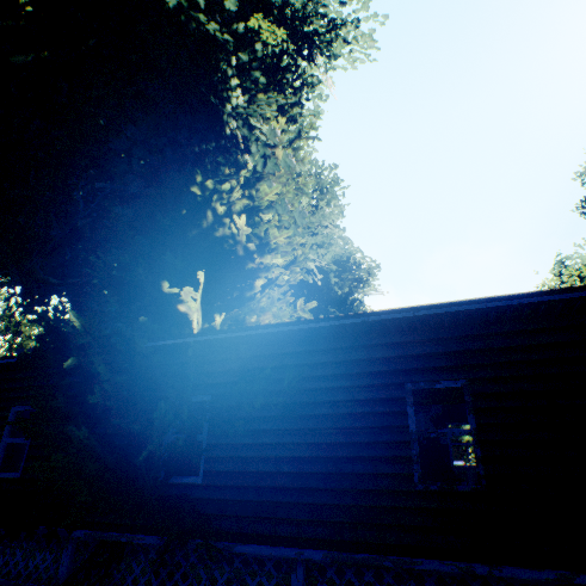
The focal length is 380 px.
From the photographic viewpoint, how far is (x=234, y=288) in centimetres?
967

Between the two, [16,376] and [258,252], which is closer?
[258,252]

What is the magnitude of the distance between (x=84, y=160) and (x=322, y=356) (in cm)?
1092

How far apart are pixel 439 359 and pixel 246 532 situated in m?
4.47

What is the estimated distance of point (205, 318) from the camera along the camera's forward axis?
9.44 meters

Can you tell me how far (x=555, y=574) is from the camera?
16.4ft

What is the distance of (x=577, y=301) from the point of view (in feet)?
16.7

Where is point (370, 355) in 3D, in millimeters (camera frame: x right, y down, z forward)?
(1448, 1137, 7087)

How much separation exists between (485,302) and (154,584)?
756 centimetres

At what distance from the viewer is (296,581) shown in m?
6.34

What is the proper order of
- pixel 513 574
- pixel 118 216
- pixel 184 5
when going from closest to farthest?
pixel 513 574
pixel 184 5
pixel 118 216

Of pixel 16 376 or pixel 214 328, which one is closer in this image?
pixel 214 328

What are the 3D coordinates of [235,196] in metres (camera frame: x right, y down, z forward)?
(-1.65, -2.82, 11.04)

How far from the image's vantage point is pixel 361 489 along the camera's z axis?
21.0 feet

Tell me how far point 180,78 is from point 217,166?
2.27 m

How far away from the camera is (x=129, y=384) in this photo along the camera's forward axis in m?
8.11

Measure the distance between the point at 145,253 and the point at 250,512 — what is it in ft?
21.7

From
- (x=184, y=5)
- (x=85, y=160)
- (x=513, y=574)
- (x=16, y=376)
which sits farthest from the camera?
(x=85, y=160)

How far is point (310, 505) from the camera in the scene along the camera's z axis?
6.64m

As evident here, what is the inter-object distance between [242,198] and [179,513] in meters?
7.10

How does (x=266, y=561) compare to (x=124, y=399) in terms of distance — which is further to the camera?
(x=124, y=399)

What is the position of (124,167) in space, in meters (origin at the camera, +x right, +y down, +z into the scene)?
(-4.17, -3.14, 9.59)

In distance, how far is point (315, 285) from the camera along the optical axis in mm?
23663
